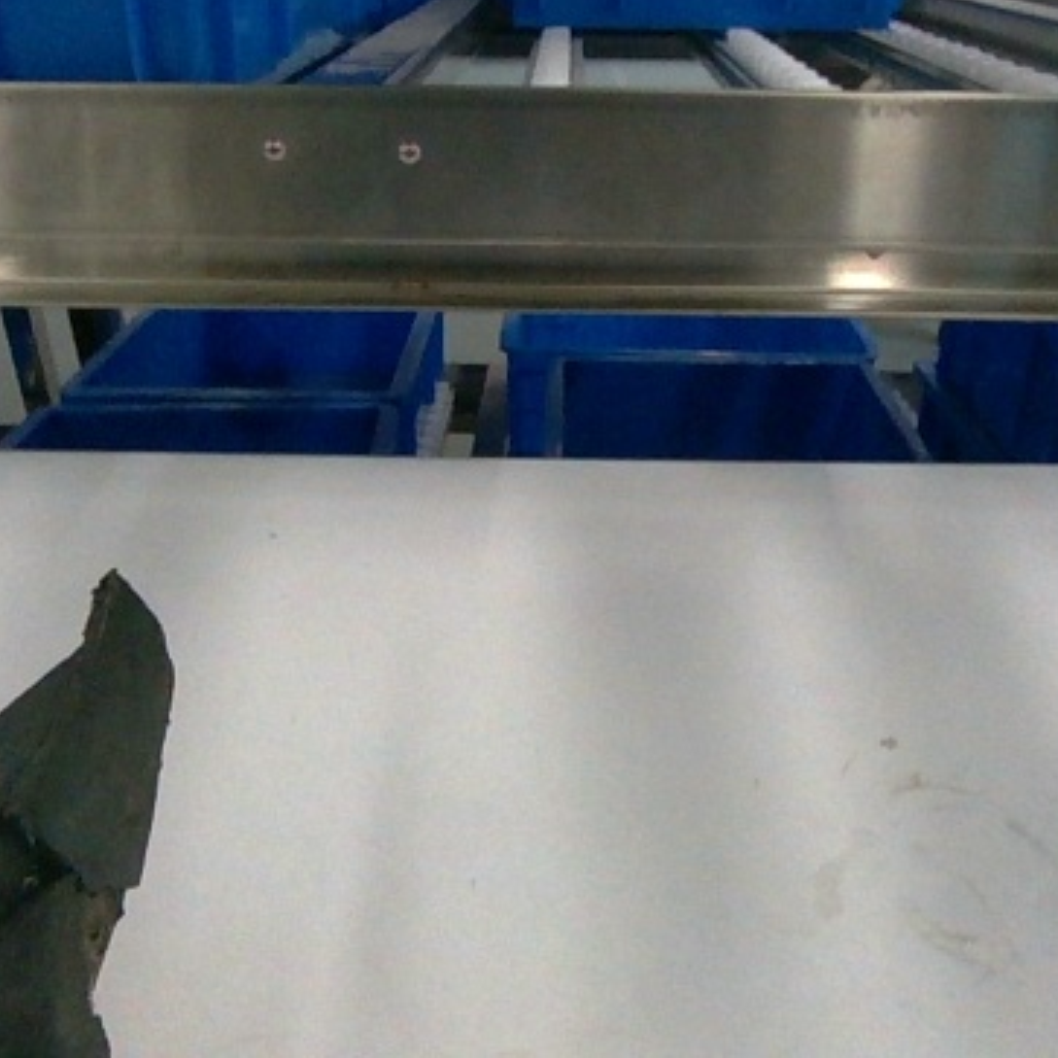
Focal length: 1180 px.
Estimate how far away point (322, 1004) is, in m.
0.341
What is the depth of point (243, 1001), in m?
0.342
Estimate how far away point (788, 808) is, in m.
0.404
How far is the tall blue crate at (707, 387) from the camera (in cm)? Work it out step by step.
Actual size ≈ 40.2 cm
Endpoints: (508, 387), (887, 387)
Size in pixels = 887 - 508 = 379 px
Distance from the camera = focal length * actual size / size in pixels = 1180 * 40.2 / 379 = 125.2 cm
